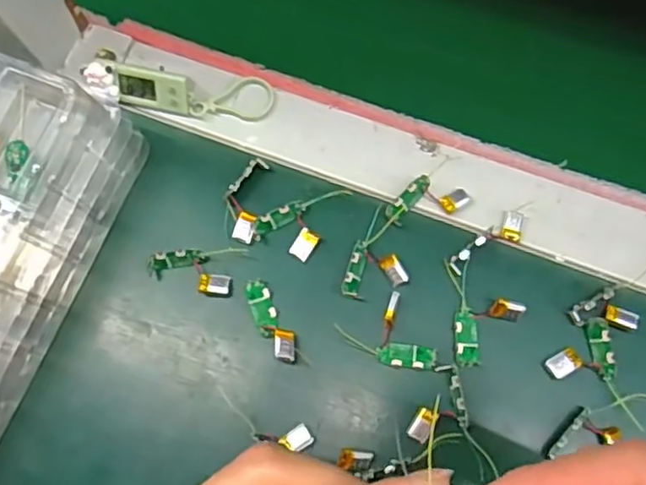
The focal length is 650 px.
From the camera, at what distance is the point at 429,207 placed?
0.331 metres

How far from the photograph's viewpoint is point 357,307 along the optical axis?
12.69 inches

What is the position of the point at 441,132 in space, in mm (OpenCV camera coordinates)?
(64, -60, 350)

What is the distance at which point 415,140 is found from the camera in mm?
347

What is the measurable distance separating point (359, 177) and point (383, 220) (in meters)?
0.030

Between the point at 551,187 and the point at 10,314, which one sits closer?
the point at 10,314

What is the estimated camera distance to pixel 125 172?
1.147 ft

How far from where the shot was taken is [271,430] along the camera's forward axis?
1.018 ft

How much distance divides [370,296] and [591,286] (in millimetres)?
108

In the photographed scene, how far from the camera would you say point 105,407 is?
319mm

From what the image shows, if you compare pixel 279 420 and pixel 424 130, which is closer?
pixel 279 420

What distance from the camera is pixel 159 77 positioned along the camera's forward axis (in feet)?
1.156

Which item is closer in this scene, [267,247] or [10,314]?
[10,314]

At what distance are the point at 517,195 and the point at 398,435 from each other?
134mm

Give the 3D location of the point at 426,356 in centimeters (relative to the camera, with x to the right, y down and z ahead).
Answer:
(4.9, 5.4, 30.7)

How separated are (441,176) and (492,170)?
0.091 ft

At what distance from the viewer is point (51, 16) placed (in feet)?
1.164

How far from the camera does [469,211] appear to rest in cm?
33.0

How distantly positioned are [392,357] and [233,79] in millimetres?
174

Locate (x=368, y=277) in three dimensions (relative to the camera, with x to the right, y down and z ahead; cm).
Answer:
(2.3, 1.8, 32.6)
